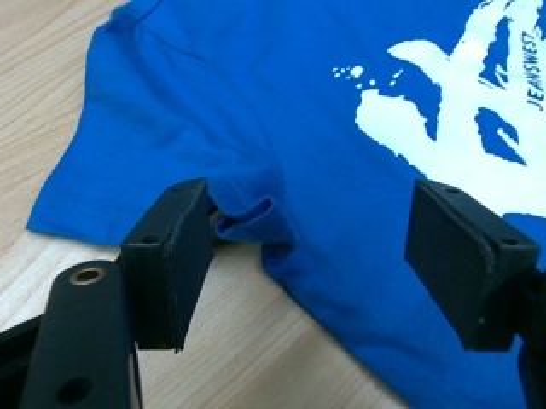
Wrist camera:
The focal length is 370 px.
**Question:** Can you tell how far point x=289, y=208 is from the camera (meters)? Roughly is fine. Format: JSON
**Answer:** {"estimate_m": 0.15}

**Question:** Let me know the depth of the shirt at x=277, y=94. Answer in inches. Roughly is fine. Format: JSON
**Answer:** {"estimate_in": 7}

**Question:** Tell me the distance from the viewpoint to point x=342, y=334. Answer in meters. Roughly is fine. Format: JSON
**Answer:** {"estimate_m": 0.13}

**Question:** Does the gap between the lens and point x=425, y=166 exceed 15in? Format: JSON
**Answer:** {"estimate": false}

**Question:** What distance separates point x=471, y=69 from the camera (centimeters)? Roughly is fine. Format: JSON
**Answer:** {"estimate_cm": 18}

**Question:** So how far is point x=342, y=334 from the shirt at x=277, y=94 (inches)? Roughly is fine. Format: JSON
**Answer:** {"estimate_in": 4}

